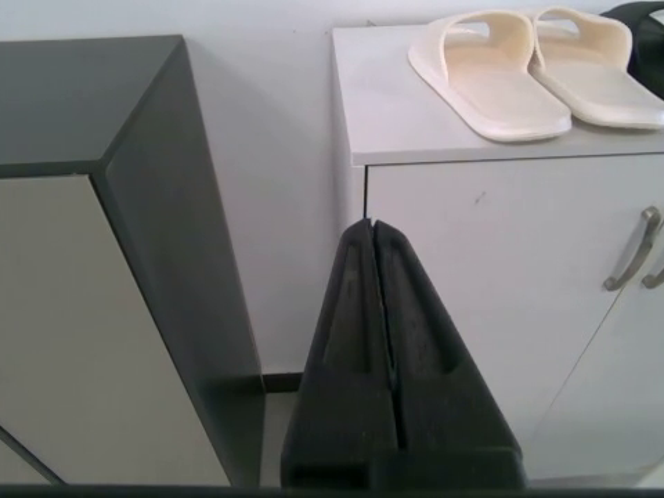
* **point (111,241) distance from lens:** 35.4 cm.
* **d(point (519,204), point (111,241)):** 32.4 cm.
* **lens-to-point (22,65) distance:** 44.4 cm.
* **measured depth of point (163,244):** 41.9 cm.
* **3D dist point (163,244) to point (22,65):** 23.1 cm.
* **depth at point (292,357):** 90.3 cm.
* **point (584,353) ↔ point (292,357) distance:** 55.4 cm.
